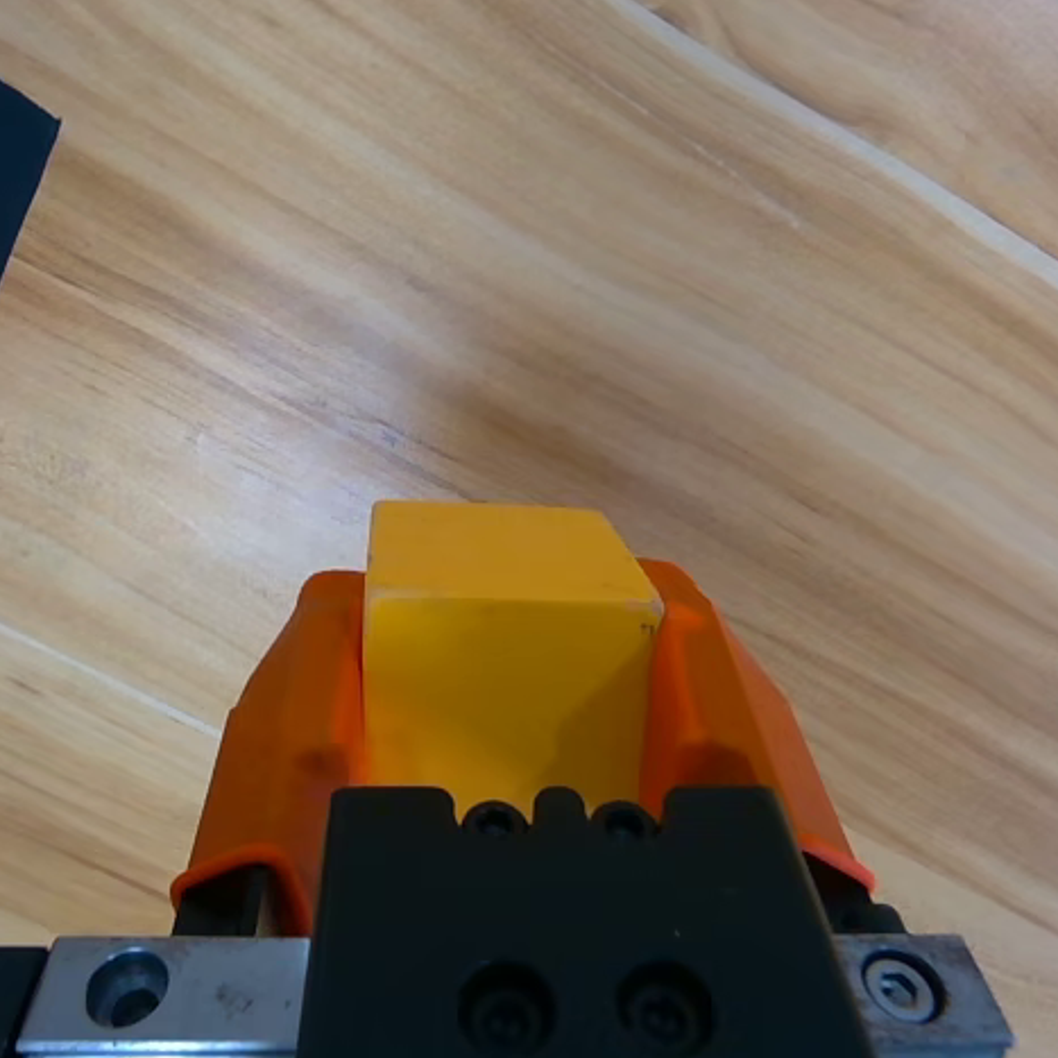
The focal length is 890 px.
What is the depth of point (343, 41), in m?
0.206
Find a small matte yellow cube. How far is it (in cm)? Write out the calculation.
Position in the image: (510, 626)
Opposite edges: (362, 655), (650, 666)
Apparent size = √((650 - 362)² + (666 - 655)²) = 288 px
Real size ≈ 4.0 cm
Distance from the camera = focal length × real size / apparent size = 890 × 4.0 / 288 = 12.4 cm
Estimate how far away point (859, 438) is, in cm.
23.0
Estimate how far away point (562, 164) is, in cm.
21.2
